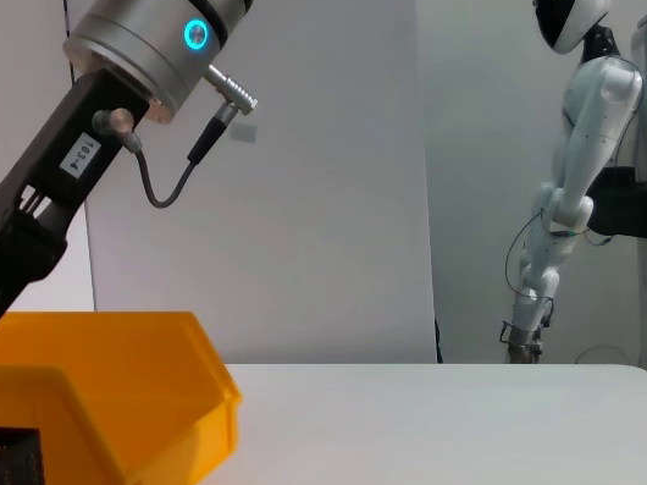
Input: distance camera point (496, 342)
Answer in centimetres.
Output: Its depth is about 245.8cm.
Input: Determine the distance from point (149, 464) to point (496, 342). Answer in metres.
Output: Roughly 2.156m in a straight line.
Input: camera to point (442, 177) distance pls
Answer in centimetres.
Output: The camera is 242.7cm from point (442, 177).
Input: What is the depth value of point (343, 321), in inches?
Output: About 33.0in from the camera.
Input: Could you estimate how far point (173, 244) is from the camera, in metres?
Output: The camera is 0.862m from point (173, 244).
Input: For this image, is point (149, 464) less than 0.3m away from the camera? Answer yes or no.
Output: No.
